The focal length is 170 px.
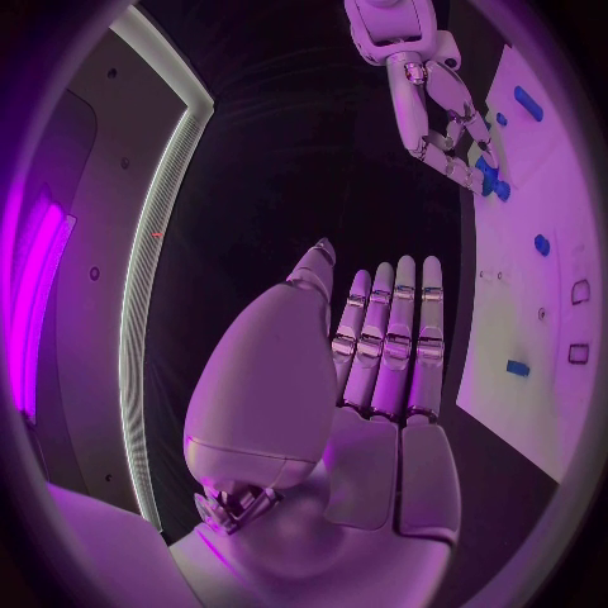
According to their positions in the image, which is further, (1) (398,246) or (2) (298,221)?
(2) (298,221)

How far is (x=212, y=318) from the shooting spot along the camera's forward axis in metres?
0.758

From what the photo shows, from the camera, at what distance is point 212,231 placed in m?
0.831

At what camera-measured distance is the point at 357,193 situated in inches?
23.39

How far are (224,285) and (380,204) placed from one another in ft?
2.340

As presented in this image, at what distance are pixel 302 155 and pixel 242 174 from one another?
34.8 cm

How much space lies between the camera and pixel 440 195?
0.498m

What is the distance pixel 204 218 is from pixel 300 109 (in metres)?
0.758

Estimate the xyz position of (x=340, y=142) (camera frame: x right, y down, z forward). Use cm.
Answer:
(14.6, -58.0, 64.8)

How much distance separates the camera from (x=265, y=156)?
0.775 m

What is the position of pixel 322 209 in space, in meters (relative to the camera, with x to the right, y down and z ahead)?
(0.057, -0.289, 0.633)

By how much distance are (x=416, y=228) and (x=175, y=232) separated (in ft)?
4.632

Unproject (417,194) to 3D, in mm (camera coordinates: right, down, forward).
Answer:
(407, -323, 520)

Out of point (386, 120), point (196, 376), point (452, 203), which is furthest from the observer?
point (196, 376)

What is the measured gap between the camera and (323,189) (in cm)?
64.2

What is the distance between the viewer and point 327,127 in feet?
2.235

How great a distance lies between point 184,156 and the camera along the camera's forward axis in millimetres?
1056

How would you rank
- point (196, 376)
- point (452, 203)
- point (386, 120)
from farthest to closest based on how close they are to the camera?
1. point (196, 376)
2. point (386, 120)
3. point (452, 203)

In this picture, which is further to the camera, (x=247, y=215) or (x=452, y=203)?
(x=247, y=215)

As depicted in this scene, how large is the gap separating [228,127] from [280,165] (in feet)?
2.418

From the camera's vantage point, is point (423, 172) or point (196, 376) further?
point (196, 376)

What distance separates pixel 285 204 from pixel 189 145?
1278mm

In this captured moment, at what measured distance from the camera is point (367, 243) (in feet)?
1.842
